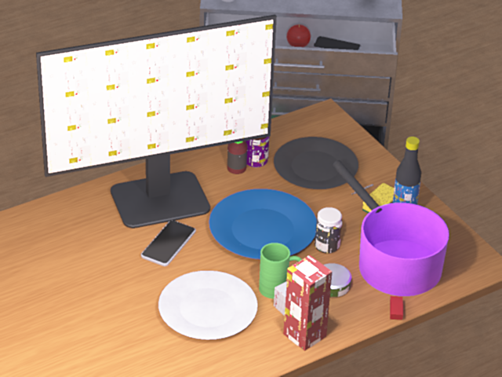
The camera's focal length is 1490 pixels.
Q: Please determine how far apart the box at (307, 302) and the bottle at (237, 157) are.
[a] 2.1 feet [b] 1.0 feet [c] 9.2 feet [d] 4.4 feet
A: [a]
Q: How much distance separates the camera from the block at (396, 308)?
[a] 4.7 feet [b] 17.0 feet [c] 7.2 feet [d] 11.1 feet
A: [d]
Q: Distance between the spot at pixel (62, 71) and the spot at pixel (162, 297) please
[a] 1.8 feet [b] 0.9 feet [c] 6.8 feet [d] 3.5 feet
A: [a]
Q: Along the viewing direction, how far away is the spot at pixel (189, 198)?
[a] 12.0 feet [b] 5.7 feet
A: [a]
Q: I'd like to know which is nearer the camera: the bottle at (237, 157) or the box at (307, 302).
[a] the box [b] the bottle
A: [a]
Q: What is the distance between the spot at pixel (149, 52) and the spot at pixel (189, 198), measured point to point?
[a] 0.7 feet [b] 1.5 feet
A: [b]
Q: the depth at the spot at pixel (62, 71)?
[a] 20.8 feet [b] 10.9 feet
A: [b]
